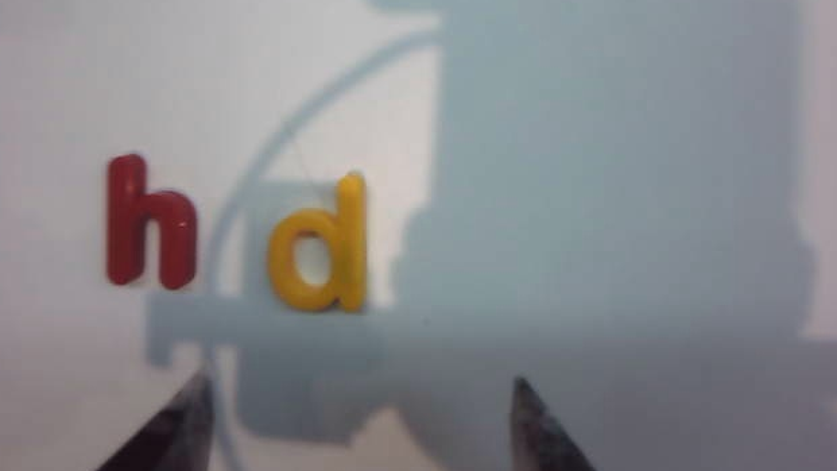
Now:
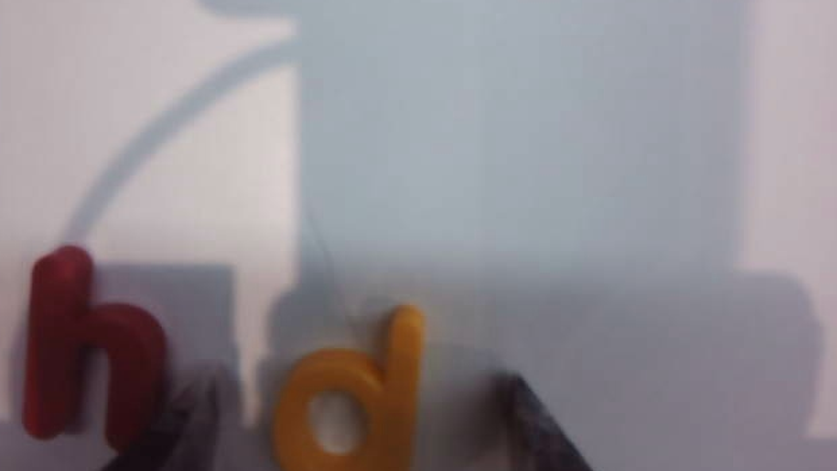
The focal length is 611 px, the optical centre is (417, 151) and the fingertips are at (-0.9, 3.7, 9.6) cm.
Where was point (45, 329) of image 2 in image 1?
[116, 208]
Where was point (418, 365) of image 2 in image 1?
[362, 212]
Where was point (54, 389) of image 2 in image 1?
[125, 244]
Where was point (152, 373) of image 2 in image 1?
[188, 235]
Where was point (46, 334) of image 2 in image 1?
[119, 209]
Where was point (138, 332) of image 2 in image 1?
[176, 203]
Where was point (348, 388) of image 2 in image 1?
[312, 227]
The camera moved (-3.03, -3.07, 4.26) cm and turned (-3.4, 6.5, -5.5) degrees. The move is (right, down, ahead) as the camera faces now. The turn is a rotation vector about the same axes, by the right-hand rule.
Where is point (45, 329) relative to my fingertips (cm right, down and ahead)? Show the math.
Same point in image 1: (116, 208)
Lens distortion: small
Without the rotation = (116, 208) rotated by (3.4, -6.5, 5.5) degrees = (23, 140)
Parallax in y = 140 - 329 = -189 px
Pixels from centre = 140 - 151 = -11 px
Depth = (focal length * move down - pixels from centre * move ahead) / parallax = (611 * (-3.07) - (-11) * 4.26) / (-189) = (-1875.77 - (-46.86)) / (-189) = -1828.91 / (-189) = 9.7 cm
Right of the camera = (x - centre x) * depth / focal length = (45 - 417) * 9.7 / 611 = -5.9 cm
Down from the camera = (y - centre y) * depth / focal length = (329 - 151) * 9.7 / 611 = 2.8 cm
From the fingertips = (right, down, depth) - fingertips = (-5.9, 2.8, 9.7) - (-0.9, 3.7, 9.6) = (-5.0, -0.9, 0.1) cm
Would closing now pinch that exact spot? maybe
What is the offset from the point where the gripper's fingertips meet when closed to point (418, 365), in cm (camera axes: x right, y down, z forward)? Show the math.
Same point in image 1: (362, 212)
Lens distortion: small
Without the rotation = (362, 212) rotated by (3.4, -6.5, 5.5) degrees = (288, 167)
Parallax in y = 167 - 365 = -198 px
Pixels from centre = 167 - 151 = 16 px
Depth = (focal length * move down - pixels from centre * move ahead) / parallax = (611 * (-3.07) - 16 * 4.26) / (-198) = (-1875.77 - 68.16) / (-198) = -1943.93 / (-198) = 9.8 cm
Right of the camera = (x - centre x) * depth / focal length = (418 - 417) * 9.8 / 611 = 0.0 cm
Down from the camera = (y - centre y) * depth / focal length = (365 - 151) * 9.8 / 611 = 3.4 cm
From the fingertips = (right, down, depth) - fingertips = (0.0, 3.4, 9.8) - (-0.9, 3.7, 9.6) = (0.9, -0.3, 0.2) cm
Would closing now pinch that exact spot? yes
